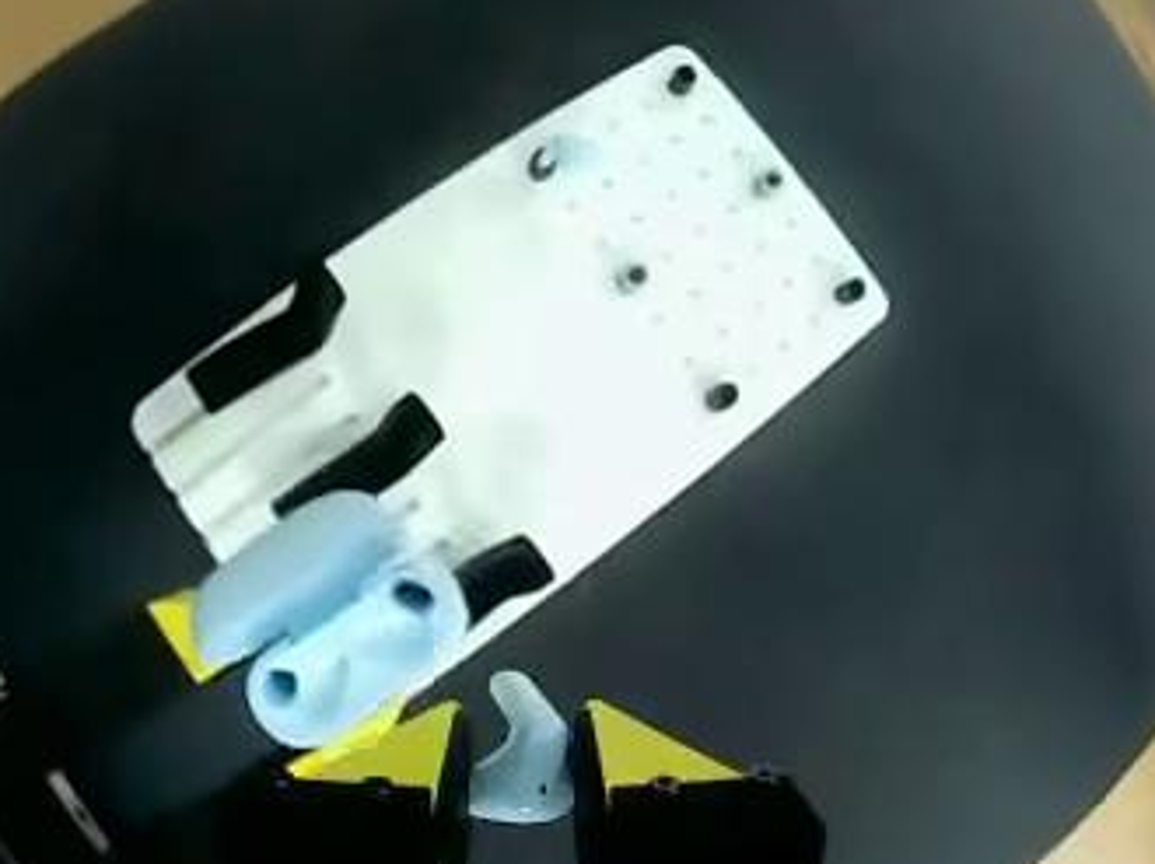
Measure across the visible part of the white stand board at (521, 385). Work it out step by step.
True size ≈ 15.9 cm
Edges: (396, 215), (628, 530)
Size in the image = sqrt((628 - 396)^2 + (530 - 215)^2) = 391 px
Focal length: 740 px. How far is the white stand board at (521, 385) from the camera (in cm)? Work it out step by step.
Depth = focal length * true size / size in the image = 740 * 15.9 / 391 = 30.1 cm
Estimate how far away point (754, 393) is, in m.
0.303
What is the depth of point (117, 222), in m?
0.278
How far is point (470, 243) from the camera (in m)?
0.291
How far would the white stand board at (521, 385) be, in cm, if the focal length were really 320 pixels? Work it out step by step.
Depth = focal length * true size / size in the image = 320 * 15.9 / 391 = 13.0 cm
